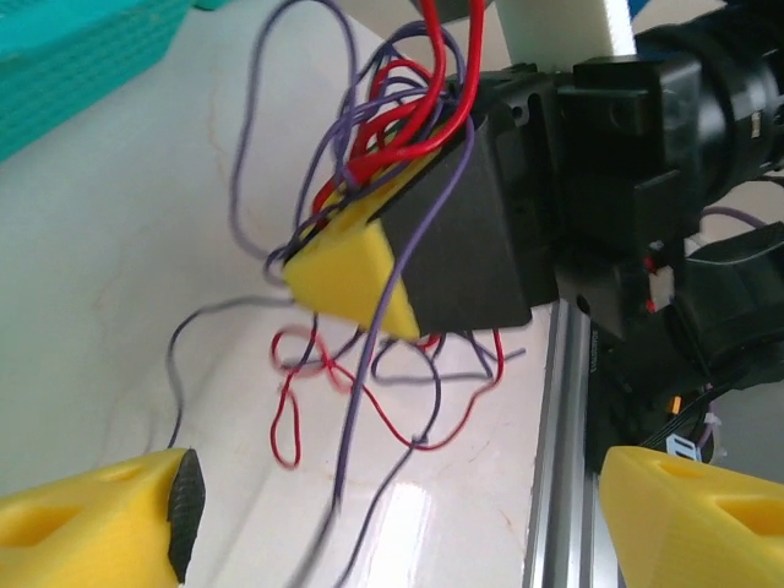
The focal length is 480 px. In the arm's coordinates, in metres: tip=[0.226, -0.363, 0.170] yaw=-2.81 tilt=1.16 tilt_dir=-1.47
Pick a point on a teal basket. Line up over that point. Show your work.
Teal basket: at (64, 72)
Spot straight below the gripper: (236, 572)
Gap right in the image ≈ -0.131 m
Gap up in the image ≈ 0.188 m
Image right, in the arm's axes = (cos(yaw), sin(yaw)) = (cos(-2.81), sin(-2.81)) = (-0.946, -0.326)
Image up, in the arm's axes = (-sin(yaw), cos(yaw)) = (0.326, -0.946)
Move = gap right × image right + gap up × image up = -0.131 × (-0.946, -0.326) + 0.188 × (0.326, -0.946) = (0.185, -0.135) m
New position = tip + move = (0.226, -0.363) + (0.185, -0.135) = (0.411, -0.498) m
Length of the move = √(0.185² + (-0.135)²) = 0.229 m
Lined up to begin with (within 0.02 m)? 0.229 ≥ 0.02, so no
